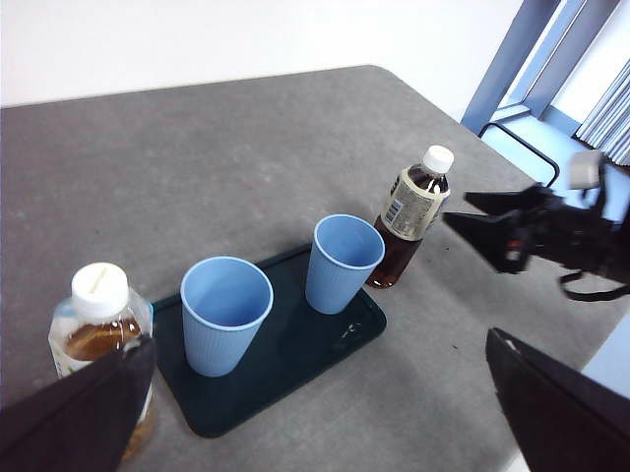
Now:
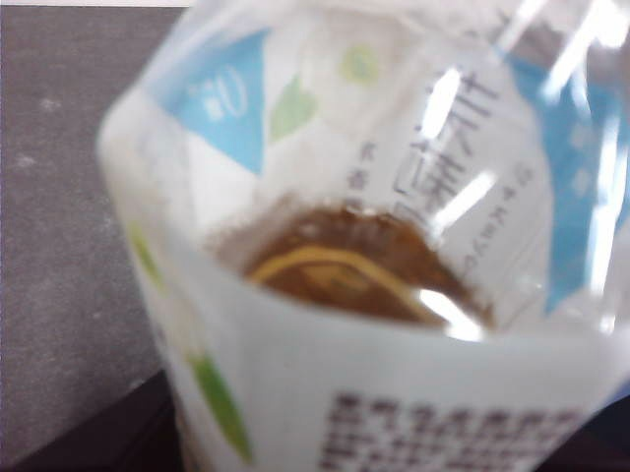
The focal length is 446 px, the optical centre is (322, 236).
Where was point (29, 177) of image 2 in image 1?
out of view
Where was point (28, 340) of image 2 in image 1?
out of view
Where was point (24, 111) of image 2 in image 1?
out of view
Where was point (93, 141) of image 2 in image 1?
out of view
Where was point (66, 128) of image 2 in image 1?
out of view
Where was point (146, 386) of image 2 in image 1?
on the gripper
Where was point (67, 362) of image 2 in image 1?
out of view
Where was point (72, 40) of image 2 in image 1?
out of view
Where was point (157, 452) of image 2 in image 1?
on the gripper
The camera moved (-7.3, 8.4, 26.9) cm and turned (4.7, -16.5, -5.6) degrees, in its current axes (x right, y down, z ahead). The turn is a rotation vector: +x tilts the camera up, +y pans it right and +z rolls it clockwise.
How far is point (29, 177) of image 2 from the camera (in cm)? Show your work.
In image 1: out of view, so can't triangulate
Depth by eye ≈ 28.6 cm
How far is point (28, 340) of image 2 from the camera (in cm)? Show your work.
In image 1: out of view, so can't triangulate
Depth by eye ≈ 20.8 cm
